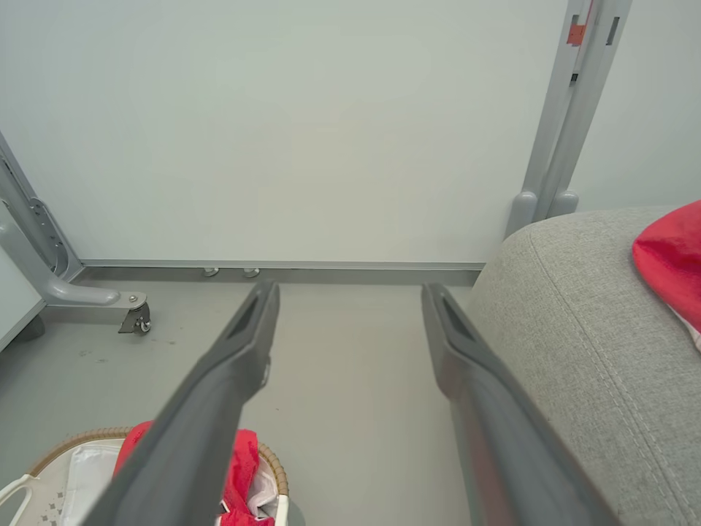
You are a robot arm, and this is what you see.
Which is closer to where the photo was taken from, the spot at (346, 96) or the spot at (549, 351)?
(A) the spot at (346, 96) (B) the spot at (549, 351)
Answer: B
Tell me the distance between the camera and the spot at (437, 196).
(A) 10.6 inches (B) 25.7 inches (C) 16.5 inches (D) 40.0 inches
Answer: B
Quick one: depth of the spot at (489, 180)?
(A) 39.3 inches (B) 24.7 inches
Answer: B
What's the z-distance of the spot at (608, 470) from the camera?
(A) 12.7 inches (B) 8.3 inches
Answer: B
